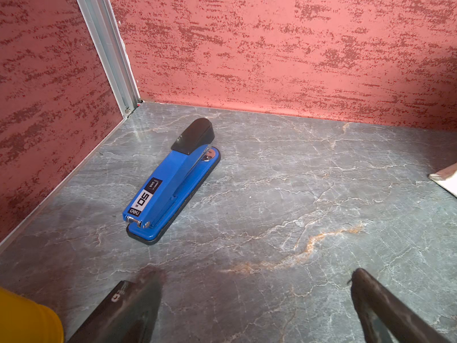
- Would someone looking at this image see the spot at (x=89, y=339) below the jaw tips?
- yes
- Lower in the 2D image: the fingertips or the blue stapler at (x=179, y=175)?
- the fingertips
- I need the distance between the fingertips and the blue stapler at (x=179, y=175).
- 15.5 cm
